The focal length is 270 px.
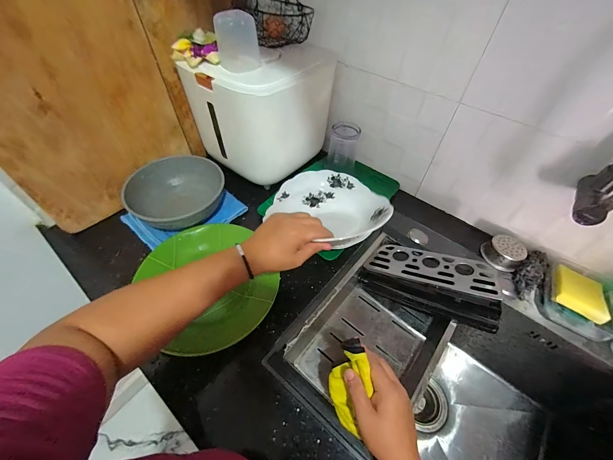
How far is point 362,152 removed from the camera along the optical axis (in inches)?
26.76

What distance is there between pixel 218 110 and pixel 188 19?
205 millimetres

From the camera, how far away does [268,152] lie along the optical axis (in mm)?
616

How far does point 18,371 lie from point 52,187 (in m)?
0.402

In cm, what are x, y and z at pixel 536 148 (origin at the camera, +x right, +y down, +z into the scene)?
(38.7, -13.6, 45.3)

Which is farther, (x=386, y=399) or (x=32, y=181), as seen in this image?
(x=32, y=181)

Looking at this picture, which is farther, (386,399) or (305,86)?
(305,86)

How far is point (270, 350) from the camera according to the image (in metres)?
0.427

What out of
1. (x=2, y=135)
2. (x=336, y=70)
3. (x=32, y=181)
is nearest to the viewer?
(x=2, y=135)

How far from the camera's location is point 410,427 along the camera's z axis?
1.074ft

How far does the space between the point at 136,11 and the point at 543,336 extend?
91.0cm

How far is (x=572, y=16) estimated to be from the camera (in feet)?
1.164

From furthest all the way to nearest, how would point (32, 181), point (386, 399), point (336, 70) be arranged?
1. point (336, 70)
2. point (32, 181)
3. point (386, 399)

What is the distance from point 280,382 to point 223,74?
522 millimetres

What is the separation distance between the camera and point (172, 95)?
0.573 meters

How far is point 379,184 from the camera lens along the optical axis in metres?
0.672

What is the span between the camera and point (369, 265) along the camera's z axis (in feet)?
1.734

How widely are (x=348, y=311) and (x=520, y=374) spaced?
38.5 cm

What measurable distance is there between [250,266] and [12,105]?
431 mm

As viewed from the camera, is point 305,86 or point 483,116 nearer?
point 483,116

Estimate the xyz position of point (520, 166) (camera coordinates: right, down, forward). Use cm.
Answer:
(38.5, -11.4, 48.5)

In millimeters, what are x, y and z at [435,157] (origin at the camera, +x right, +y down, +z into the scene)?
(275, -154, 575)

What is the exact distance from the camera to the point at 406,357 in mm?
465
